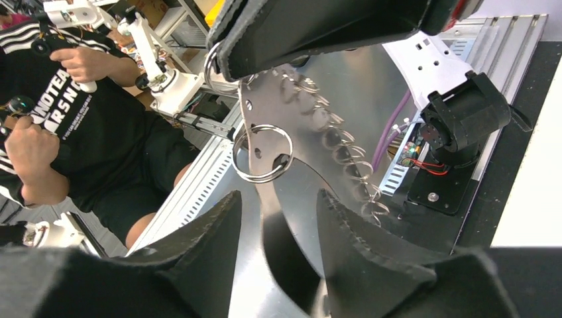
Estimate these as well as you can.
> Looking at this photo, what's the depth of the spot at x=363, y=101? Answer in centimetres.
58.4 cm.
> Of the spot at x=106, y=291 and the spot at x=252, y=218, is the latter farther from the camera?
Yes.
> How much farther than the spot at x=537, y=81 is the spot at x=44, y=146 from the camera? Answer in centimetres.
20.8 cm.
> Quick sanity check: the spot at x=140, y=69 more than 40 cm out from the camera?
Yes.
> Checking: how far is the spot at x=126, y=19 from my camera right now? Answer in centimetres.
85.5 cm.
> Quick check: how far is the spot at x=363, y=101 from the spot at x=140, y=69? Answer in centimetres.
70.3 cm.
